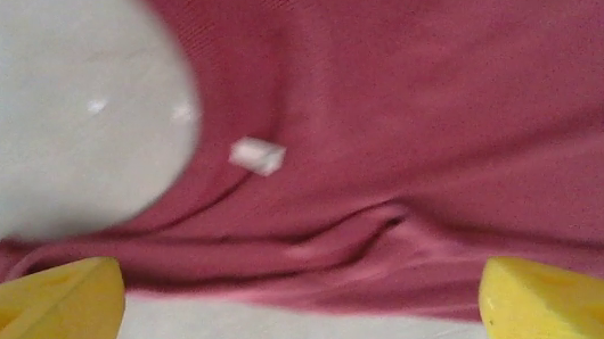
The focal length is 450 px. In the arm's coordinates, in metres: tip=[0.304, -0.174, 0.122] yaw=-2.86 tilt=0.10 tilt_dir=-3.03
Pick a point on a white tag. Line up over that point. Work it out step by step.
White tag: pixel (256, 156)
Where the gripper would land: (273, 83)
Offset right in the image: about -0.009 m
Offset up in the image: about -0.037 m
Image right, in the arm's axes = (cos(yaw), sin(yaw)) = (cos(-2.86), sin(-2.86)) = (-0.961, -0.278)
Image up, in the arm's axes = (-sin(yaw), cos(yaw)) = (0.278, -0.961)
Move = offset right * image right + offset up * image up = -0.009 * (-0.961, -0.278) + (-0.037) * (0.278, -0.961) = (-0.002, 0.038) m
New position = tip + move = (0.304, -0.174) + (-0.002, 0.038) = (0.302, -0.136) m
Distance to move = sqrt((-0.002)^2 + 0.038^2) = 0.038 m
Already lined up (within 0.02 m)? 0.038 >= 0.02, so no
